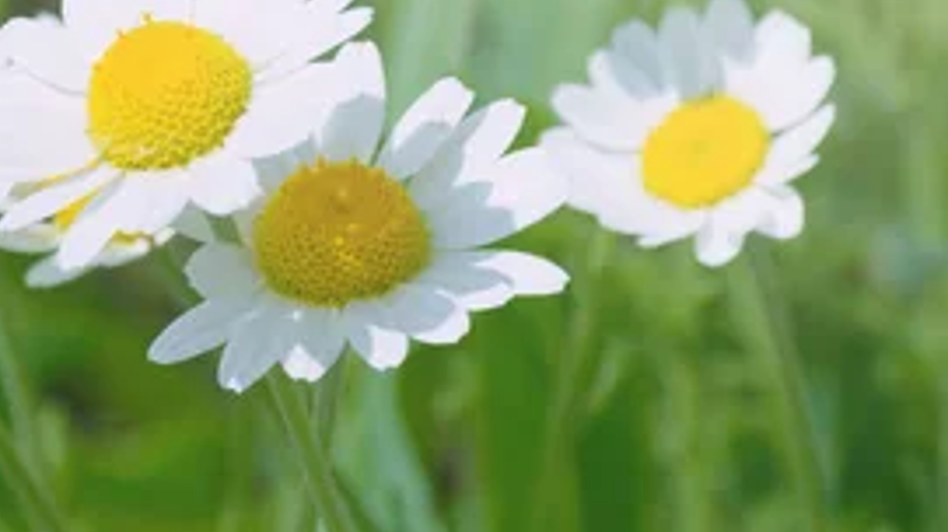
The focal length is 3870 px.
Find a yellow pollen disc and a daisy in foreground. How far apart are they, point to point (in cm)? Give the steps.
Yellow pollen disc: at (341, 236), depth: about 24.3 cm
Daisy in foreground: at (372, 236), depth: about 24.3 cm
Offset in the image plane: about 0.2 cm
Depth offset = 24.3 - 24.3 = 0.0 cm
Straight-line distance = sqrt(offset in the image plane^2 + depth offset^2) = sqrt(0.2^2 + 0.0^2) = 0.2 cm
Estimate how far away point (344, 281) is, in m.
0.242
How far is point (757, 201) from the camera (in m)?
0.260
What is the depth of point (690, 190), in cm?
26.3
